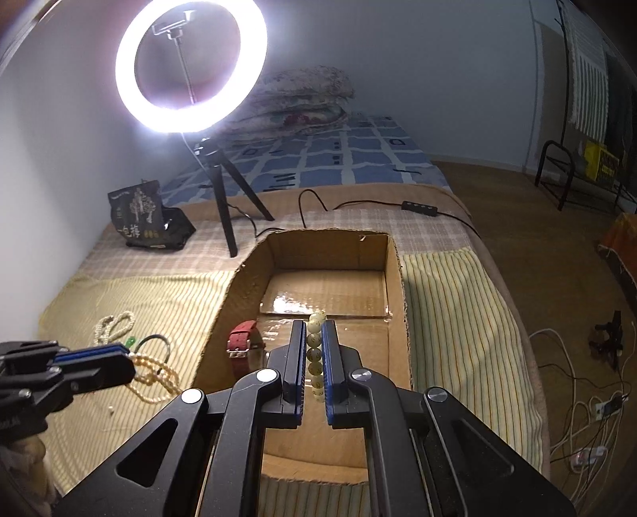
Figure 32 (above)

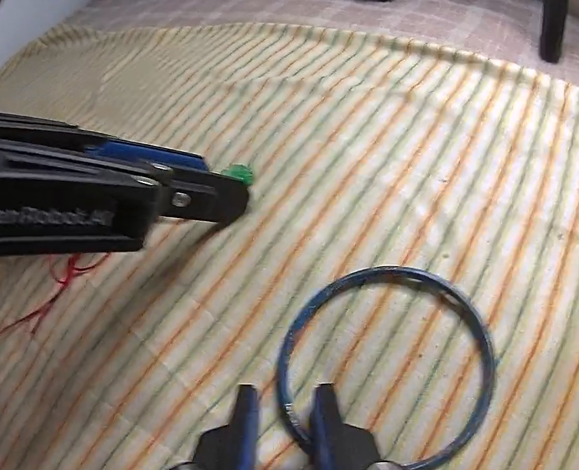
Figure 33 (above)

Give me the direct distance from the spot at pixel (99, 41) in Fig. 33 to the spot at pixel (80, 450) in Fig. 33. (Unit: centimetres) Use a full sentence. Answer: The vector from the spot at pixel (99, 41) in Fig. 33 to the spot at pixel (80, 450) in Fig. 33 has a length of 35.4cm.
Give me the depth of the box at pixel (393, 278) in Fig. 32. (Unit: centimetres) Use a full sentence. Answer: The scene depth at the box at pixel (393, 278) in Fig. 32 is 25.7cm.
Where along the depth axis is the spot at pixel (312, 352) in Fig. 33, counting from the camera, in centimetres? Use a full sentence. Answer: The range from the camera to the spot at pixel (312, 352) in Fig. 33 is 12.6cm.
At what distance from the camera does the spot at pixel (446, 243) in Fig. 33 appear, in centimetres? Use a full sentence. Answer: In camera coordinates, the spot at pixel (446, 243) in Fig. 33 has a depth of 13.9cm.
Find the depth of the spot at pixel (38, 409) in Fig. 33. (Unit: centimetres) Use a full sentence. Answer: The estimated depth of the spot at pixel (38, 409) in Fig. 33 from the camera is 13.3cm.
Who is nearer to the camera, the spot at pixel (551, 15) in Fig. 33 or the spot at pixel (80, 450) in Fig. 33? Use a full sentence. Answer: Of the two, the spot at pixel (551, 15) in Fig. 33 and the spot at pixel (80, 450) in Fig. 33, the one nearest the camera is the spot at pixel (80, 450) in Fig. 33.
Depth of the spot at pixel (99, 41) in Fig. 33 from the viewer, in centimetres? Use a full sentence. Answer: From where the picture was taken, the spot at pixel (99, 41) in Fig. 33 is about 32.3cm away.
